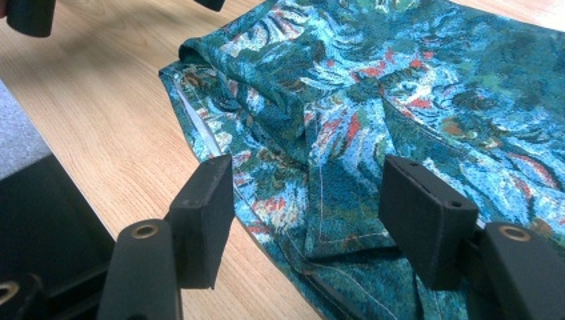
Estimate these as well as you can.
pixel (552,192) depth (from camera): 12.4 cm
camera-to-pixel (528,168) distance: 13.9 cm
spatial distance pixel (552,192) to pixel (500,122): 5.0 cm
